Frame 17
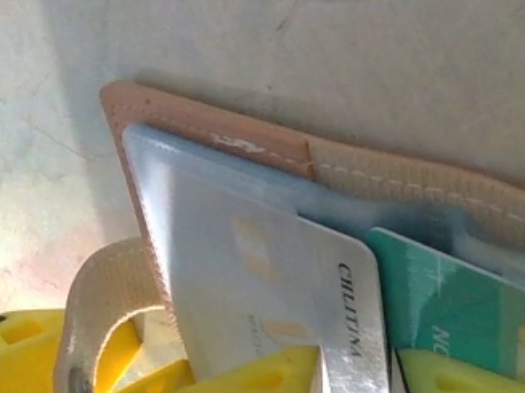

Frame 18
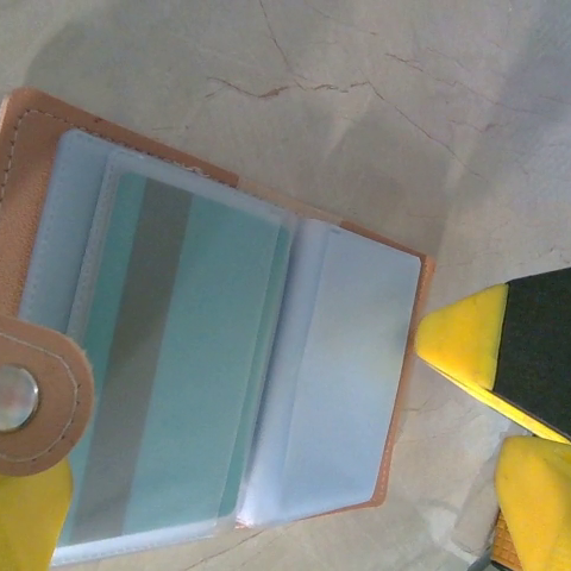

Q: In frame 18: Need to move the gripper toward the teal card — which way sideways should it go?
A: left
